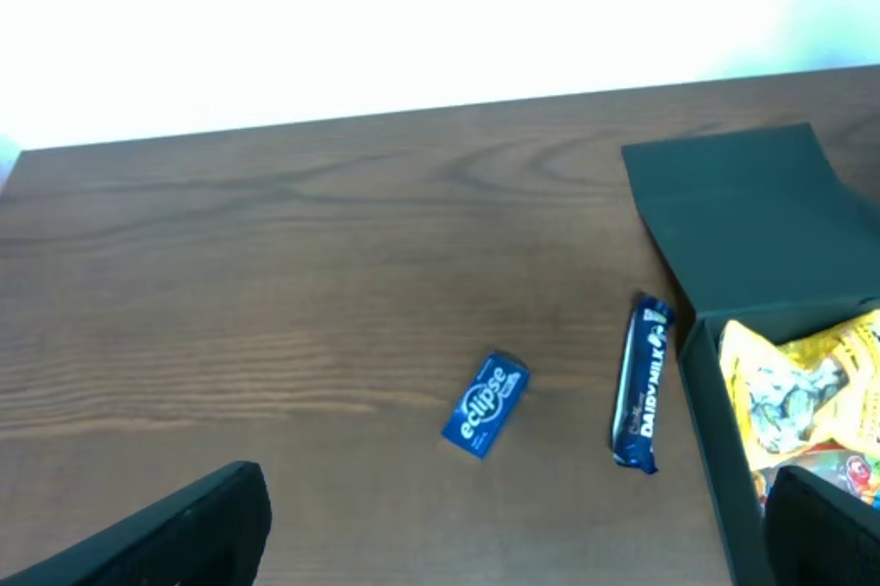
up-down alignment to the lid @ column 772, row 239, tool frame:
Down 8.5 cm.
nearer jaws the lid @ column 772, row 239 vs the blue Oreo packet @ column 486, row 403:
The blue Oreo packet.
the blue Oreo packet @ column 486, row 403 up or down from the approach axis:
Down.
